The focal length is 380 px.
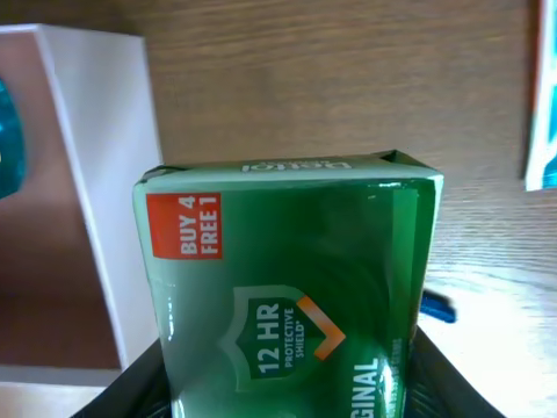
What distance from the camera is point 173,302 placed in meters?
0.07

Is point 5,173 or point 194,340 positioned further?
point 5,173

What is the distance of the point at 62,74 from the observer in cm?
15.3

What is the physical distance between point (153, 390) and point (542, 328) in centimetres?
30.4

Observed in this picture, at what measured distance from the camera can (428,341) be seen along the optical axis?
8.1 cm

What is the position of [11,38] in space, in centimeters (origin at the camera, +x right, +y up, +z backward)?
(-17.0, 10.8, -23.5)

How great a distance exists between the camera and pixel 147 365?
0.236 feet

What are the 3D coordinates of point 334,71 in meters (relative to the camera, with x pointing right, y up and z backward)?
(0.034, 0.083, -0.228)

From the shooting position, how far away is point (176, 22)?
22.7 centimetres

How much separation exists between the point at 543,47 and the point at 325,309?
0.698 feet

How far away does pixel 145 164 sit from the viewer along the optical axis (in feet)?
0.74

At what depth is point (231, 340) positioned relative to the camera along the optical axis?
0.07m

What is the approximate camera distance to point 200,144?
9.97 inches

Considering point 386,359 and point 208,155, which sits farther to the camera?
point 208,155

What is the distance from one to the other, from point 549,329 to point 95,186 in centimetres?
31.8

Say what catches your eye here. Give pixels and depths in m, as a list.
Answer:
- green soap box [289, 289]: 0.067 m

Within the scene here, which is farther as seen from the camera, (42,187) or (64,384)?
(42,187)

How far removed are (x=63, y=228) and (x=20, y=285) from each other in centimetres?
7.2
